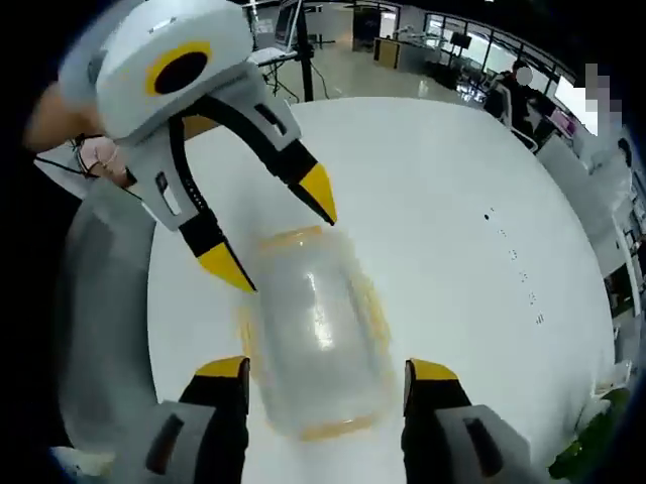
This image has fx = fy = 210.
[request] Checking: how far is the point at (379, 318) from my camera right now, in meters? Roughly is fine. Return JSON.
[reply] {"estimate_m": 0.23}
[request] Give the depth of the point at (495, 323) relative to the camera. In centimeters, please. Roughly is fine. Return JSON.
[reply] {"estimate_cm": 22}
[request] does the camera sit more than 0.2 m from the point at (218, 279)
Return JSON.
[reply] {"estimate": true}
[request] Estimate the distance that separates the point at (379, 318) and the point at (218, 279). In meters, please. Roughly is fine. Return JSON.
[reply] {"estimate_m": 0.21}
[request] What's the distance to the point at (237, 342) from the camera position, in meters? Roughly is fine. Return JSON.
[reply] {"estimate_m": 0.22}
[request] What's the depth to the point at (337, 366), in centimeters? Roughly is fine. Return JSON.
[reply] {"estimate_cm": 21}
